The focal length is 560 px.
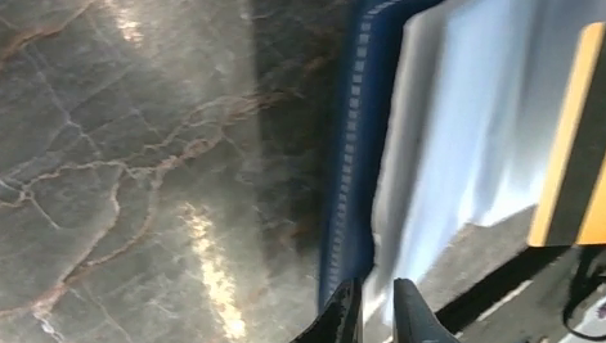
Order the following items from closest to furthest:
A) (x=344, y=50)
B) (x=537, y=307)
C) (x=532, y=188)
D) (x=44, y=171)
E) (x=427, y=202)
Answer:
(x=44, y=171)
(x=344, y=50)
(x=427, y=202)
(x=532, y=188)
(x=537, y=307)

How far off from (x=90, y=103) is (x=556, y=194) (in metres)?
0.14

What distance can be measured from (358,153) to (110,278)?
6.9 cm

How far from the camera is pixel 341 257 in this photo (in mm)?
168

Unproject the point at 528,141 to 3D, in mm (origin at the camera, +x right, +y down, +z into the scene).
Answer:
(80, -11, 190)

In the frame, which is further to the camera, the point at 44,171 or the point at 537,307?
the point at 537,307

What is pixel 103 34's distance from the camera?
4.45 inches

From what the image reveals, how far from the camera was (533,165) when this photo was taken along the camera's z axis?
19.9cm

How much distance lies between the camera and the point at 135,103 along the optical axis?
123 millimetres

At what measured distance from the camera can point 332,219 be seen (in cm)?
16.6

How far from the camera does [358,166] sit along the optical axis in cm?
15.2

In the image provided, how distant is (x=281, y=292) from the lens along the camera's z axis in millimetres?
179

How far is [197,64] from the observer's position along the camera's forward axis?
12.6cm

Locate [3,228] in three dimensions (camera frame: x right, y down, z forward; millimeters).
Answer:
(-59, 12, 120)

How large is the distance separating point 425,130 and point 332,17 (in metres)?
0.04

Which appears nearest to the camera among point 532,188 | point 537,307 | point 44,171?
point 44,171

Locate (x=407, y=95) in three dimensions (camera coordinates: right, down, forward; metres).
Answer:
(0.027, -0.019, 0.143)

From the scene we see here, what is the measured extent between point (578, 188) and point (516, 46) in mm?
50

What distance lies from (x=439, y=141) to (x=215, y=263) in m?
0.07

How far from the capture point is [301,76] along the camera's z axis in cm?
14.3

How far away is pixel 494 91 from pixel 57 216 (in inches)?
4.80
